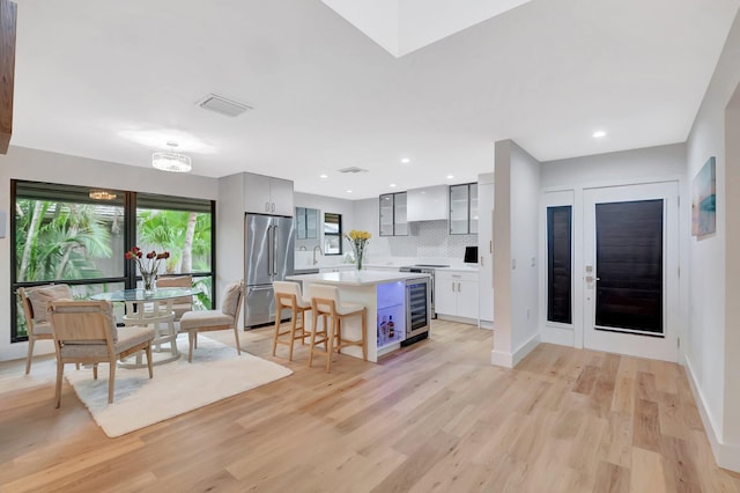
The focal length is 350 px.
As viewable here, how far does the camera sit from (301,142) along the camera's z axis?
13.0 ft

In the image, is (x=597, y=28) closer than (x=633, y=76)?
Yes

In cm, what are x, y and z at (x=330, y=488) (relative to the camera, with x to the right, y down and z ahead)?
(-22, 134, 193)

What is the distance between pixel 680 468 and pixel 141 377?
14.4ft

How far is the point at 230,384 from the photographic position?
335cm

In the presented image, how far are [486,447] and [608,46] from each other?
2.60 meters

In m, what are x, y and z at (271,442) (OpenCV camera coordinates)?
(-0.68, 1.34, 2.39)

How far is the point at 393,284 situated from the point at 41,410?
11.6ft

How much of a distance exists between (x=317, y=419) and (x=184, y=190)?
437 cm

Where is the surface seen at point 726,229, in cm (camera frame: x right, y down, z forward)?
(214, -10, 210)

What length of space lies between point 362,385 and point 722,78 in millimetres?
3464

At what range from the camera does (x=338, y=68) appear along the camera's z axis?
7.54ft

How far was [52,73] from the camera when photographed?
235 cm

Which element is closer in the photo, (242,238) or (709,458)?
(709,458)

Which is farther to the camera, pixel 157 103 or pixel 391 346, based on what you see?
pixel 391 346

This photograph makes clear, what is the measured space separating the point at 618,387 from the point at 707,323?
41.3 inches

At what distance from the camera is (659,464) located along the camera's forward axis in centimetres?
217

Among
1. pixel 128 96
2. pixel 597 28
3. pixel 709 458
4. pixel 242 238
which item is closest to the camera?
pixel 597 28

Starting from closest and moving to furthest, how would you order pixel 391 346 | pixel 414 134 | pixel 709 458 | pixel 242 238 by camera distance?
pixel 709 458 < pixel 414 134 < pixel 391 346 < pixel 242 238

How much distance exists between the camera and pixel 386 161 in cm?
480

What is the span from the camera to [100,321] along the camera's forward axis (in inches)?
116

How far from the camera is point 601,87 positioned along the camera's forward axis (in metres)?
2.54

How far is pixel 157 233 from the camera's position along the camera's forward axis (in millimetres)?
5430
